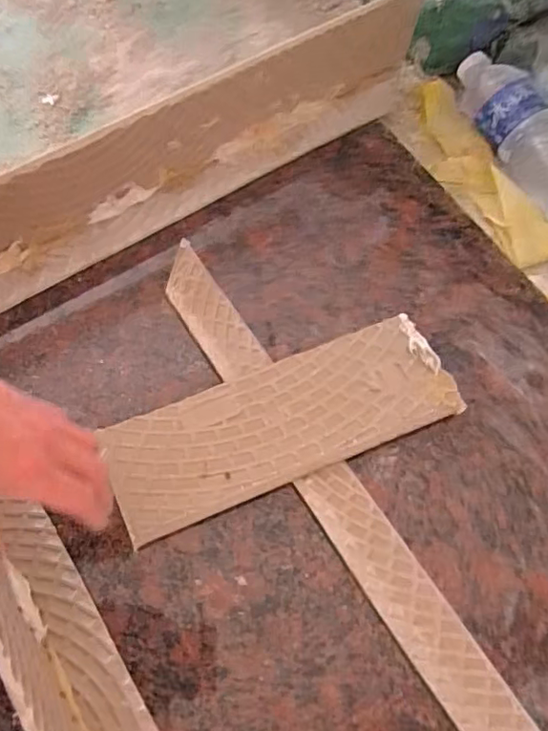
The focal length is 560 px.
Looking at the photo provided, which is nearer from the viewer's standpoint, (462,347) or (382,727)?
(382,727)

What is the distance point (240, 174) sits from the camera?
0.603 meters

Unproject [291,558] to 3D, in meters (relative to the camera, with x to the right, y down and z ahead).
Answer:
(0.010, 0.154, 0.443)

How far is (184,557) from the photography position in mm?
431

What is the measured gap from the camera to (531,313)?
0.570 m

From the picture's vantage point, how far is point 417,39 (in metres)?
0.698

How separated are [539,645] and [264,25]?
0.739m

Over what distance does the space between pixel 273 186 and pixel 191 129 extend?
107 mm

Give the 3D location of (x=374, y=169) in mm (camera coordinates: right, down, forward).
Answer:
(98, -204, 630)

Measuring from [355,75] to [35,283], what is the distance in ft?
1.362

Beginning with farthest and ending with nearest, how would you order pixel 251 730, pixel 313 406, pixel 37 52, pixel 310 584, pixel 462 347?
pixel 37 52, pixel 462 347, pixel 313 406, pixel 310 584, pixel 251 730

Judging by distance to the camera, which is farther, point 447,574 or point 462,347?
point 462,347

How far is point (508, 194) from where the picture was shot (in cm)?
64.8

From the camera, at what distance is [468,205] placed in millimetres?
646

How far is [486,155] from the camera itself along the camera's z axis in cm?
66.6

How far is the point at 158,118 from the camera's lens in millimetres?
512

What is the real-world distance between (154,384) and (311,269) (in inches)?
7.69

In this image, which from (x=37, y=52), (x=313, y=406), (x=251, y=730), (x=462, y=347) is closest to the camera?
(x=251, y=730)

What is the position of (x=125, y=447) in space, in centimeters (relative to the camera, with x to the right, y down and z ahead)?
(-12.7, 6.9, 44.9)

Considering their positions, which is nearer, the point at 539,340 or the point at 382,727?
the point at 382,727

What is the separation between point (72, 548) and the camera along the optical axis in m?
0.422

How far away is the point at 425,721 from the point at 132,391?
0.337 metres

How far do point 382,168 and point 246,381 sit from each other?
294mm
